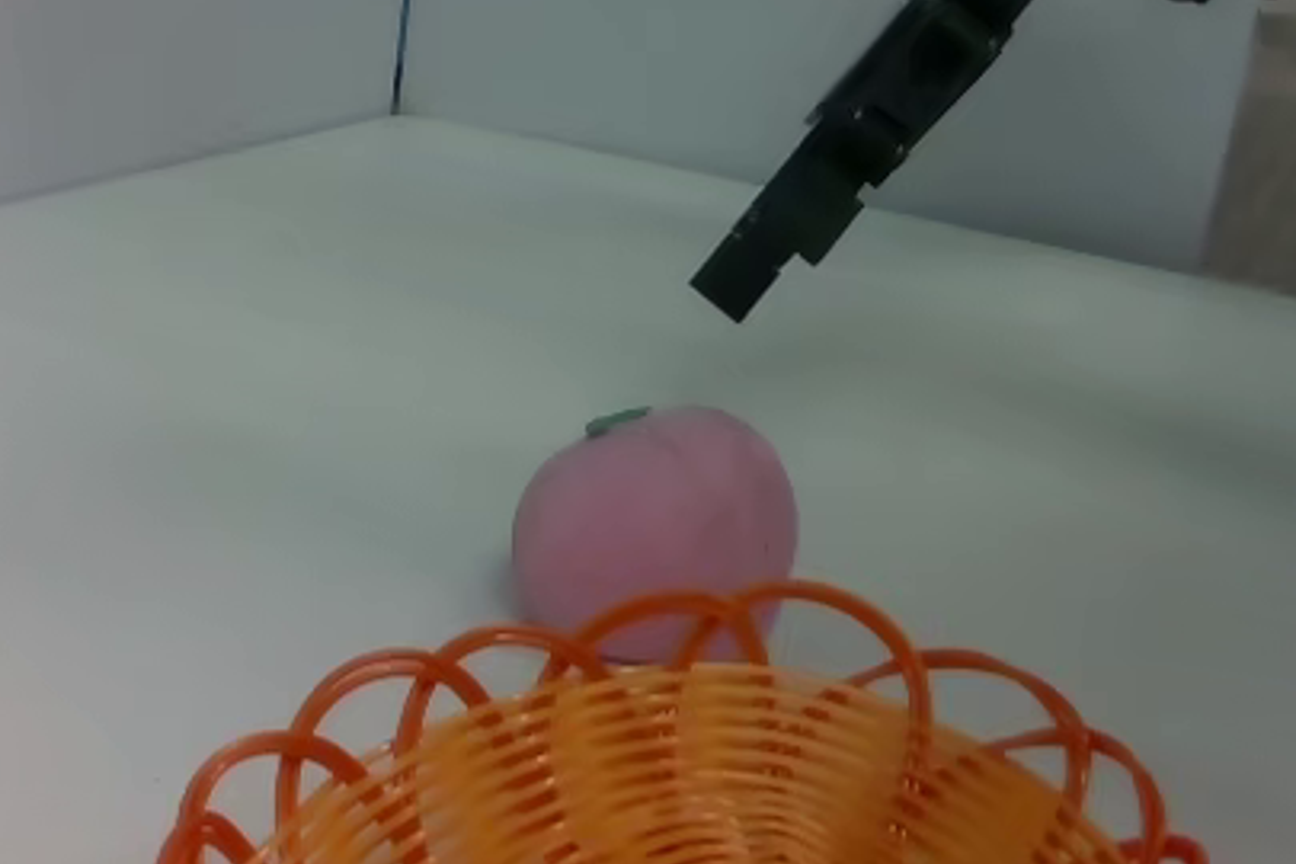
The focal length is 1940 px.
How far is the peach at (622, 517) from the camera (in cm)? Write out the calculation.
Physical span: about 6.0 cm
Endpoints: (512, 544), (789, 478)
Span in the image = sqrt((789 - 512)^2 + (544 - 478)^2) = 285 px
Depth = focal length * physical span / span in the image = 1940 * 6.0 / 285 = 40.8 cm
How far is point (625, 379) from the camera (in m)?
0.579
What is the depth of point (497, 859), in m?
0.302
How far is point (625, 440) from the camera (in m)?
0.404
